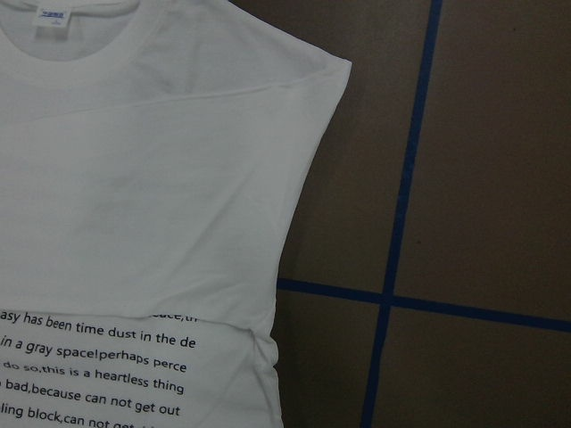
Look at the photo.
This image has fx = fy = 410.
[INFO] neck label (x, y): (x=55, y=15)
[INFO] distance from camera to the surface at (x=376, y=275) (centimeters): 37.8
